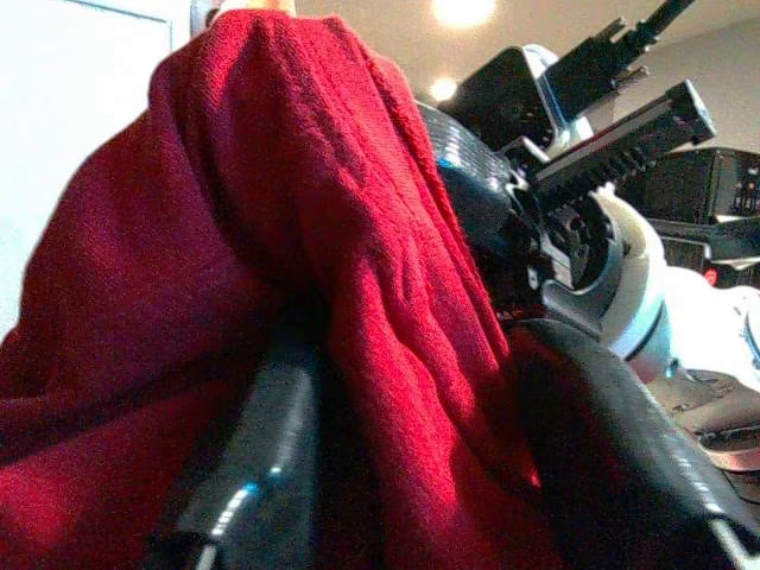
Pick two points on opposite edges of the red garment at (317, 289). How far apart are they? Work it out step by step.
True span ≈ 8.9 cm
Edges: (24, 289), (483, 289)
Apparent span = 483 - 24 = 459 px
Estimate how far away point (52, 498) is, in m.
0.078
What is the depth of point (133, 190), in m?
0.086
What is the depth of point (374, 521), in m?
0.069
